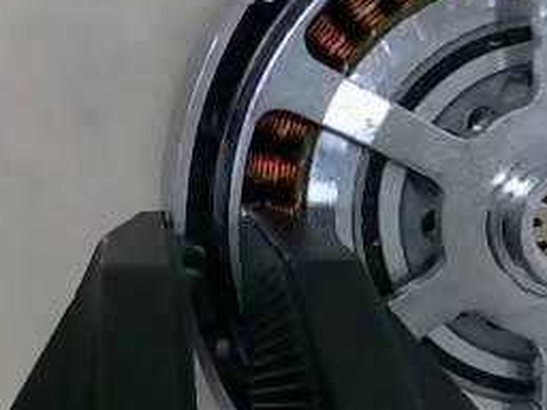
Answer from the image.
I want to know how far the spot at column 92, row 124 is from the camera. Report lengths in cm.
12.5 centimetres

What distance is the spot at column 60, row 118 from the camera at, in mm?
124 millimetres

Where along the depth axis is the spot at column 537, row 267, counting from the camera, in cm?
10.4 centimetres

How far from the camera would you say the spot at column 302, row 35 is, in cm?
10.4 centimetres

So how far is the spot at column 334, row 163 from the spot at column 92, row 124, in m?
0.040 metres

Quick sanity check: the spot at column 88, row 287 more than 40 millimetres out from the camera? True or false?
true

